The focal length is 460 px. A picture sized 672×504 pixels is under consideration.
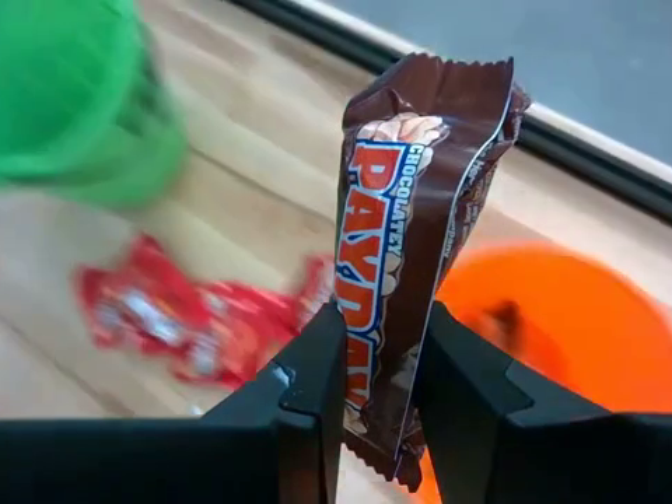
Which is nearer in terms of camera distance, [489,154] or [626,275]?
[489,154]

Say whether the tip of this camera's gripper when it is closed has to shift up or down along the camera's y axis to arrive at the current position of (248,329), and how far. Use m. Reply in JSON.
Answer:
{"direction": "down", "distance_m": 0.041}

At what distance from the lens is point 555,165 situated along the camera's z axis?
13.57 inches

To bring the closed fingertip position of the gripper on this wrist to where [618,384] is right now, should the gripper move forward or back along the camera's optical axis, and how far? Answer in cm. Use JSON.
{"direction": "forward", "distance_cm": 13.7}

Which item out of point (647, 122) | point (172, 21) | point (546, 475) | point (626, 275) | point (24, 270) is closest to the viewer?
point (546, 475)

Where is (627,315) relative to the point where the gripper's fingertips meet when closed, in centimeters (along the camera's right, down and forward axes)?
(13.3, 1.4, 11.3)

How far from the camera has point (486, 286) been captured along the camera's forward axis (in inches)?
10.54

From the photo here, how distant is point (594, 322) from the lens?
246 mm

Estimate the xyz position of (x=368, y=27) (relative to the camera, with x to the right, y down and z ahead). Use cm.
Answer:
(2.9, -19.5, 39.0)

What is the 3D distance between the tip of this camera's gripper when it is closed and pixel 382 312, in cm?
2.2

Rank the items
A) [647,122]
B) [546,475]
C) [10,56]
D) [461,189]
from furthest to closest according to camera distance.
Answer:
[647,122] > [10,56] > [461,189] > [546,475]

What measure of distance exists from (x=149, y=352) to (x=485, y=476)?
1.084 feet

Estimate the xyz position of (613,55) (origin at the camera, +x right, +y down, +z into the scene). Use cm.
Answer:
(73.7, -52.1, 117.1)

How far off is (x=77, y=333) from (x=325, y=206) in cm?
23.0

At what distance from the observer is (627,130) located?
1177 mm

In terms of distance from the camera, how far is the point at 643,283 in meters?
0.316

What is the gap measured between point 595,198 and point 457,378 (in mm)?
322

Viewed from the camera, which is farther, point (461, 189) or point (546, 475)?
point (461, 189)

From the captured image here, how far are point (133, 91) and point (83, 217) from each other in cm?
17.1

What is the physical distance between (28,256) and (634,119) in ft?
4.441

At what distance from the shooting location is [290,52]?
406mm

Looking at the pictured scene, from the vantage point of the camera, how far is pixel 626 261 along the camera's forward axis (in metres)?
0.322

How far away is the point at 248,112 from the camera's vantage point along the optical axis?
1.309ft

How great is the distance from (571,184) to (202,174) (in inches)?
11.79

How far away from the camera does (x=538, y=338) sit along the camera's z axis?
0.308 meters

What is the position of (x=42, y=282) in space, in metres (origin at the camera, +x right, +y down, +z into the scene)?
(-0.252, 0.026, 0.392)
